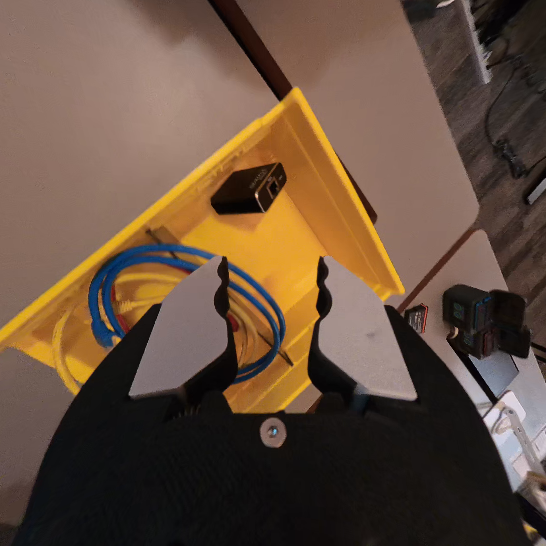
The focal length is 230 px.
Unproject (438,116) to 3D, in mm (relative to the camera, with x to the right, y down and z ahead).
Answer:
(227, -216, 316)

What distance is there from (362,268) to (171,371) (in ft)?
0.80

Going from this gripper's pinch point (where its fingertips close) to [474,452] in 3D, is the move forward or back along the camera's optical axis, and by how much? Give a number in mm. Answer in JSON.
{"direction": "back", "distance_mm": 94}

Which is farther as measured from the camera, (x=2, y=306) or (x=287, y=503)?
(x=2, y=306)

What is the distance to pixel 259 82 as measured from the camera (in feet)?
0.77

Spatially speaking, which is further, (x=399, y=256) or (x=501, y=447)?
(x=501, y=447)

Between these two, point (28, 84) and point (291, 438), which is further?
point (28, 84)

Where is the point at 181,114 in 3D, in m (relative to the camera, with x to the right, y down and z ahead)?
(-0.089, -0.154, 0.222)

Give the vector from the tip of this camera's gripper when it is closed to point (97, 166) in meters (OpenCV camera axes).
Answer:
(-0.163, -0.091, 0.068)

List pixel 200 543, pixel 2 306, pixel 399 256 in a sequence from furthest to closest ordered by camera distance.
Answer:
pixel 399 256, pixel 2 306, pixel 200 543

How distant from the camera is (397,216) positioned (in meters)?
0.34

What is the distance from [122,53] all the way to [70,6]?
4.0 centimetres

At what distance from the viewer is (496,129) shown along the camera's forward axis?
128.1 cm

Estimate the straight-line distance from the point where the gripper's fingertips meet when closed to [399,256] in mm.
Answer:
299

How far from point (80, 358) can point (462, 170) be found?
54.7 centimetres

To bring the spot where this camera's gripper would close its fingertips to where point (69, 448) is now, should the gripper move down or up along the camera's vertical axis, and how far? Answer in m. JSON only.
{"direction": "down", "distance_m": 0.047}

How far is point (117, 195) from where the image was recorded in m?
0.22

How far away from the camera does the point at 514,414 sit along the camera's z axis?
0.63 m

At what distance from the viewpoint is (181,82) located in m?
0.21

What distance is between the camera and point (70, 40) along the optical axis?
0.18 m

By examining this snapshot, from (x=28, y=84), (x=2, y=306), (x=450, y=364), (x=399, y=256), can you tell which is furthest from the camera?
(x=450, y=364)

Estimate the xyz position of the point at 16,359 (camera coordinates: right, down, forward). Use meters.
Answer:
(-0.261, 0.088, 0.233)

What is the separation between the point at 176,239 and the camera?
0.24 metres

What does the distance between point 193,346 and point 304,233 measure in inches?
9.62

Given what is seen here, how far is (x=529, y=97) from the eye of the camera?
4.246 ft

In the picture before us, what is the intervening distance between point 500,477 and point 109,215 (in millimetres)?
292

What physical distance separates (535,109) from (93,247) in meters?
2.24
